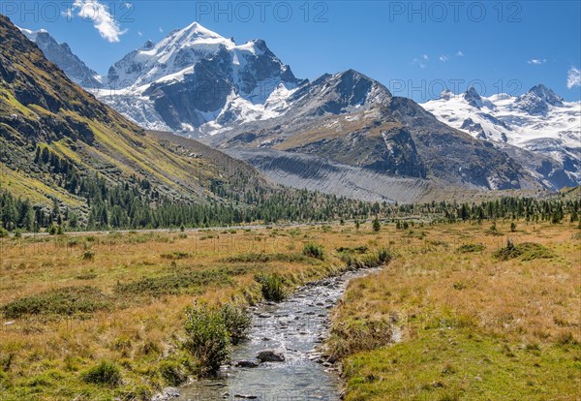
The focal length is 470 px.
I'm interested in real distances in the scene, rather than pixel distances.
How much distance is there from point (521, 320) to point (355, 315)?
458 inches

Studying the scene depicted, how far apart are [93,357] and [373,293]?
24.8 metres

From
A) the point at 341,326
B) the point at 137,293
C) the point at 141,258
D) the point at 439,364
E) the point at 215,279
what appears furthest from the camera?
the point at 141,258

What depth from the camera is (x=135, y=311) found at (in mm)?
31219

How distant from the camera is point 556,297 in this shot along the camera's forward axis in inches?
1226

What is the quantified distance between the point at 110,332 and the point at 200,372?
5662mm

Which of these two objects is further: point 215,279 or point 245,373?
point 215,279

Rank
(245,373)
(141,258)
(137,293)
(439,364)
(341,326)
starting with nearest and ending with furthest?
(439,364) < (245,373) < (341,326) < (137,293) < (141,258)

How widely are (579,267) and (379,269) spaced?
106 ft

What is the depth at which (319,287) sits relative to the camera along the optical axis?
56406 mm

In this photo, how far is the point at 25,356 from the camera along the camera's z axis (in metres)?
21.8

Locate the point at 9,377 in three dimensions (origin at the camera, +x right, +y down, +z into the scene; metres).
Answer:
(-11.84, 7.44, 19.78)

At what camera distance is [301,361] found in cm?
2744

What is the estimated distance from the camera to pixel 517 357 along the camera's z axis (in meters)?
21.9

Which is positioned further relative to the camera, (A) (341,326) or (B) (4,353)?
(A) (341,326)

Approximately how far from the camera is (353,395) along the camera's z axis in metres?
20.5

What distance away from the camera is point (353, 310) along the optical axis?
36250mm

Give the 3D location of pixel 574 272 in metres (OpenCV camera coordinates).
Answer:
(24.53, 6.23, 40.56)

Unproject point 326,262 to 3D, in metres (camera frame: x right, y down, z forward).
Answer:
(5.57, 9.43, 72.12)

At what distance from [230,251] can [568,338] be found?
2164 inches

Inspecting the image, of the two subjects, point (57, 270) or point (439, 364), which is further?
point (57, 270)

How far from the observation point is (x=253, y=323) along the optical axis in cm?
3706

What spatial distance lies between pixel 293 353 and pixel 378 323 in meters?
5.73
